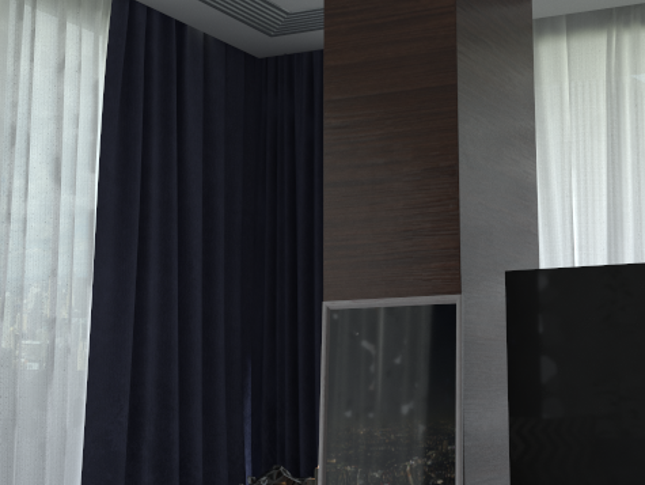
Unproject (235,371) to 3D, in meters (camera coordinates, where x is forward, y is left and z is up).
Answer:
(5.67, 0.40, -0.60)

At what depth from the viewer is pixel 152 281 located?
5.14 meters

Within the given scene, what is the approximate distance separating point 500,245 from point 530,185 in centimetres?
43

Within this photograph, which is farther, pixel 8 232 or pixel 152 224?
pixel 152 224

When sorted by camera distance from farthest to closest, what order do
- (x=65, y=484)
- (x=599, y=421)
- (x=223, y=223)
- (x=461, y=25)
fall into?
(x=223, y=223), (x=65, y=484), (x=461, y=25), (x=599, y=421)

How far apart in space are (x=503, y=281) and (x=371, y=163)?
628mm

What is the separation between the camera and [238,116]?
581 cm

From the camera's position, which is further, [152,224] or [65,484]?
[152,224]

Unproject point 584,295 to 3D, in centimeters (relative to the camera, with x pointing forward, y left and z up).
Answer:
(376, -83, -17)

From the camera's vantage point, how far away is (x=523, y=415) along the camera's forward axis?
3811mm

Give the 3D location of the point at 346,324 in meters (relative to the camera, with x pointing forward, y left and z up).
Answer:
(3.98, -0.08, -0.27)

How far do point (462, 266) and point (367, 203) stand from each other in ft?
1.32

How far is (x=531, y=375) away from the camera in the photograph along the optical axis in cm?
381

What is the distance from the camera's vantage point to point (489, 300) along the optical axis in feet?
13.2

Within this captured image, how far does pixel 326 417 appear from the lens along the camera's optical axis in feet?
13.0

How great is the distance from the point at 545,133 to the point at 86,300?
2.10 m

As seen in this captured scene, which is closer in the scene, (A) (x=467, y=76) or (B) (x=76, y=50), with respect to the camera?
(A) (x=467, y=76)

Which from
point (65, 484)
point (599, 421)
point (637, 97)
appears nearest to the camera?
point (599, 421)

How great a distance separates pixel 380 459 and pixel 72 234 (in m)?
1.64

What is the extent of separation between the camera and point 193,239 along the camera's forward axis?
17.7 ft

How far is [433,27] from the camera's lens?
3954 mm

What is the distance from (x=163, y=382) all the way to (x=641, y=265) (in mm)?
2296

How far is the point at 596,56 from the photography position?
5.24 m
